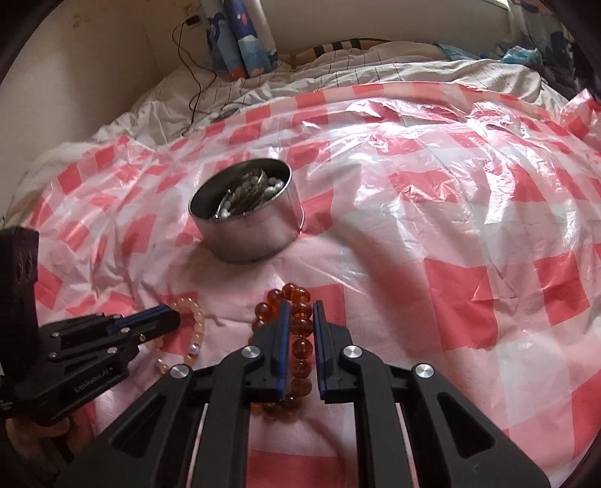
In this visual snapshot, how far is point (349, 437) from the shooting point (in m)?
0.085

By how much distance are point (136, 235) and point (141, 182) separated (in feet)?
0.660

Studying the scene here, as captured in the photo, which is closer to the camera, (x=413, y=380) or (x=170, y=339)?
(x=413, y=380)

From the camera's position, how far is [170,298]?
0.177m

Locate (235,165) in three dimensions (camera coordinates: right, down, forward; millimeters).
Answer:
(-69, -90, 222)

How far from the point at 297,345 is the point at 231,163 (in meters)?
0.277

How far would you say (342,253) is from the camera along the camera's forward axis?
0.164 metres

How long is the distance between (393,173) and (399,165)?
0.070 ft

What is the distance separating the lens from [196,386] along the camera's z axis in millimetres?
65

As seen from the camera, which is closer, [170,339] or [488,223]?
[488,223]

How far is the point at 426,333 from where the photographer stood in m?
0.103

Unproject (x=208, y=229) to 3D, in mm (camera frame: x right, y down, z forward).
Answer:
(-74, -18, 171)

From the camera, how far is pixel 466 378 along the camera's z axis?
0.078 m

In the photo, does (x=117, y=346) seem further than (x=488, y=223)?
No

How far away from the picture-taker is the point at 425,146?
0.742ft

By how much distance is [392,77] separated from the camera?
417mm

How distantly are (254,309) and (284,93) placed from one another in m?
0.617
